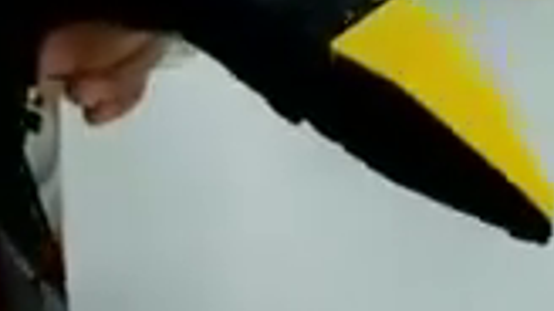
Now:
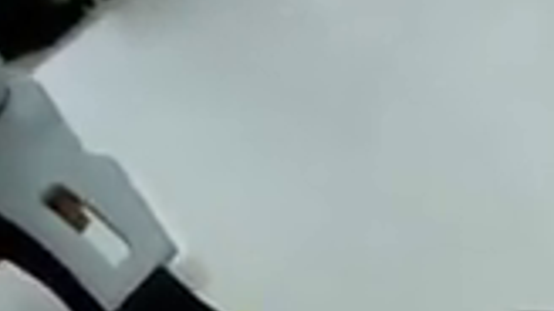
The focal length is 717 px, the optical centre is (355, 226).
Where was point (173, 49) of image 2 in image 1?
hidden
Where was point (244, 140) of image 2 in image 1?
[393, 215]
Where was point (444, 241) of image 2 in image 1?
out of view
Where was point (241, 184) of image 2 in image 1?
[380, 256]
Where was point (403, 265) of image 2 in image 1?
out of view
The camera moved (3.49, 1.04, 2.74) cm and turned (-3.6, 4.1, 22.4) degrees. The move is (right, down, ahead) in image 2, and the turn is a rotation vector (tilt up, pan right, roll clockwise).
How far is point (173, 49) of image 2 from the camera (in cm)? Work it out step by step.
In image 1: hidden, so can't triangulate
Depth: about 42.1 cm
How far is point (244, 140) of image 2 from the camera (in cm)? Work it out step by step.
In image 1: (393, 215)
Lens distortion: small
Corrected for the turn = (393, 215) rotated by (3.6, -4.1, -22.4) degrees = (327, 167)
Shift in x = 327 - 244 = 83 px
Pixels from centre = 327 - 355 = -28 px
Depth = (focal length * move right - pixels from centre * move ahead) / shift = (717 * 3.49 - (-28) * 2.74) / 83 = (2502.33 - (-76.72)) / 83 = 2579.05 / 83 = 31.1 cm
